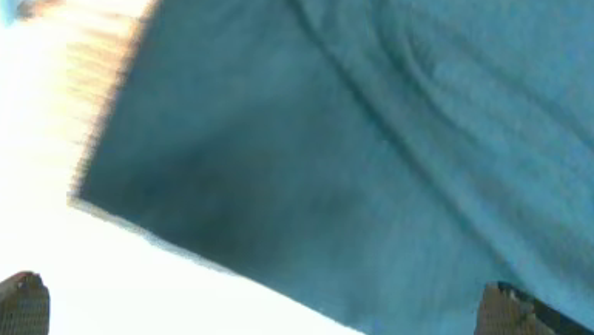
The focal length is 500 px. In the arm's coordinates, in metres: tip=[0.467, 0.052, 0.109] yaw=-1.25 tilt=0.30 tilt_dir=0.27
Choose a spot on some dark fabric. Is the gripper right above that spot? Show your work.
Dark fabric: at (437, 111)
Going straight down, the gripper lands at: (259, 158)
Offset right in the picture ≈ 0.074 m
Offset up in the picture ≈ 0.021 m
Picture right, in the arm's axes = (cos(yaw), sin(yaw)) = (cos(-1.25), sin(-1.25)) = (0.315, -0.949)
Picture up, in the arm's axes = (-sin(yaw), cos(yaw)) = (0.949, 0.315)
Move = offset right * picture right + offset up * picture up = 0.074 * (0.315, -0.949) + 0.021 * (0.949, 0.315) = (0.043, -0.064) m
Goal = tip + move = (0.467, 0.052) + (0.043, -0.064) = (0.510, -0.012) m
Length of the move = sqrt(0.043^2 + (-0.064)^2) = 0.077 m
Lined up (within 0.02 m)? 0.077 >= 0.02, so no
